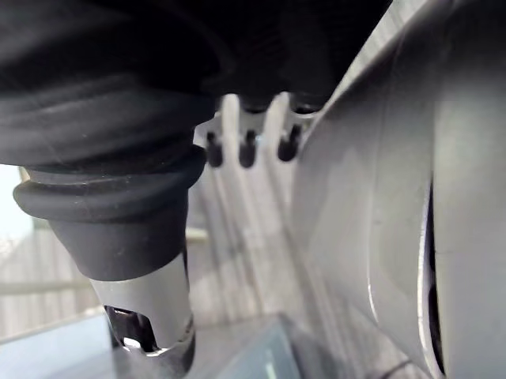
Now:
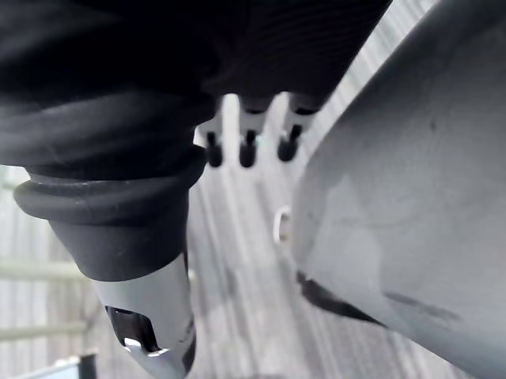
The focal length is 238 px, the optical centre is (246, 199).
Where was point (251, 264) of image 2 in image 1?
[258, 224]
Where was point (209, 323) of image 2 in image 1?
[221, 274]
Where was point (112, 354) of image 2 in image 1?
hidden
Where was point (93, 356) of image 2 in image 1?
hidden
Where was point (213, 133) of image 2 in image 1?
on the gripper
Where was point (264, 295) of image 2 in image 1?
[269, 250]
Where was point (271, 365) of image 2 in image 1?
[274, 305]
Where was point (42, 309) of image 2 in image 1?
[67, 267]
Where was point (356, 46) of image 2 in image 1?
on the gripper
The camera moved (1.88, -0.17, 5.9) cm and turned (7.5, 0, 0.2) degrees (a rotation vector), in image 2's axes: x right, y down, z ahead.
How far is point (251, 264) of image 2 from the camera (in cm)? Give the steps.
Match in image 1: (258, 224)
Lens distortion: small
Without the rotation = (258, 224) rotated by (-7.5, 0, -0.2) degrees = (258, 256)
Disparity in y = 256 - 264 = -8 px, too small to triangulate
Estimated depth ~ 52.1 cm
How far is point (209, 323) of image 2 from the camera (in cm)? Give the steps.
Match in image 1: (221, 274)
Lens distortion: small
Without the rotation = (221, 274) rotated by (-7.5, 0, -0.2) degrees = (220, 310)
Disparity in y = 310 - 323 = -13 px
Pixels from centre = 310 - 199 = 111 px
Depth = (focal length * move down - pixels from centre * move ahead) / disparity = (238 * (-0.17) - 111 * 5.9) / (-13) = (-40.46 - 654.9) / (-13) = -695.36 / (-13) = 53.5 cm
